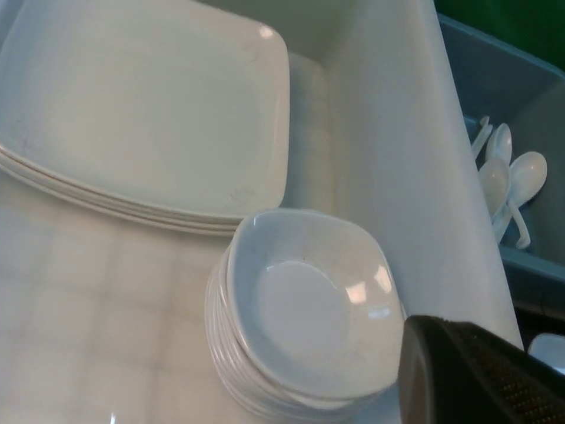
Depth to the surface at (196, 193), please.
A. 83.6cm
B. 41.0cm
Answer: B
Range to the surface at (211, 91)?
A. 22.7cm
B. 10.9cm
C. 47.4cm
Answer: C
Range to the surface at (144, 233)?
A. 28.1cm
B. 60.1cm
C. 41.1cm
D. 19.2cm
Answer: C
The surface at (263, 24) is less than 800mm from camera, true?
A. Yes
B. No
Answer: A
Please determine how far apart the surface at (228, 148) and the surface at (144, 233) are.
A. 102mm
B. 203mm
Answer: A
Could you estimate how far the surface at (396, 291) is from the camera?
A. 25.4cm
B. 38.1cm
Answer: B
